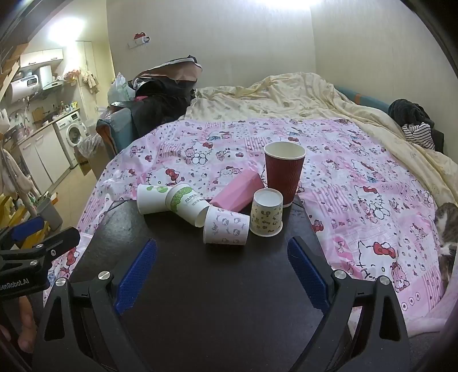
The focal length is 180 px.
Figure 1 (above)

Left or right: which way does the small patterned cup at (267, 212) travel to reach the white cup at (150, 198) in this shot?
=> Left
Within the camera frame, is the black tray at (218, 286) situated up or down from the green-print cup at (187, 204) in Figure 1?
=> Down
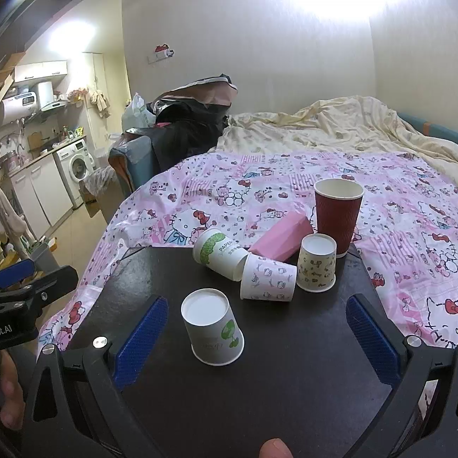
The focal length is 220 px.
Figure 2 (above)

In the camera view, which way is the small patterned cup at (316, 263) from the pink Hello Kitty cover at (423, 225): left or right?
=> Left
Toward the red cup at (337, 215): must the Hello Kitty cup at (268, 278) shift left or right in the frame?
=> Right
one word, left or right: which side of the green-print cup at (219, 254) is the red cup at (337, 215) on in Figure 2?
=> Right
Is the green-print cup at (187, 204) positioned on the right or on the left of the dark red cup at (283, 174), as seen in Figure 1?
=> Left
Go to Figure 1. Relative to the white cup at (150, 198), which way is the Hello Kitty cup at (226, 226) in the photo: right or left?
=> Right
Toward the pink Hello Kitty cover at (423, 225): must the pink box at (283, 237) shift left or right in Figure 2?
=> Right
